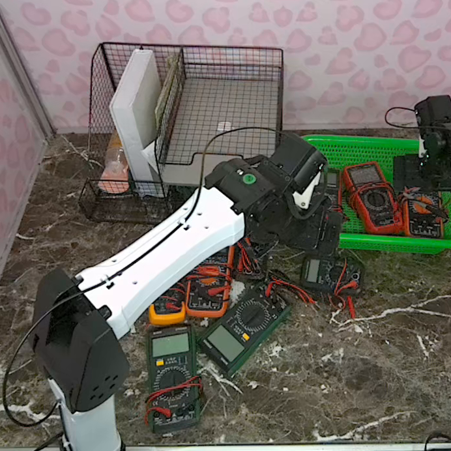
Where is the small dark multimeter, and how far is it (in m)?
(337, 275), 0.924 m
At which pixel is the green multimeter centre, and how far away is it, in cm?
(250, 319), 88.7 cm
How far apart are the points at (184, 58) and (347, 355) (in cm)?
69.0
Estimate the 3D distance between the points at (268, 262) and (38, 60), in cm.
68.9
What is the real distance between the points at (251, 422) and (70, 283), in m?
0.488
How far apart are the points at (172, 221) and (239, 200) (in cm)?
7.8
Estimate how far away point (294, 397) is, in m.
0.827
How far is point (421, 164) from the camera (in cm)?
87.7
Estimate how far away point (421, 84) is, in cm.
117.7
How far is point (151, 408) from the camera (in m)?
0.794
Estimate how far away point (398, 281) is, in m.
0.963
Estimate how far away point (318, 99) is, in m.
1.210
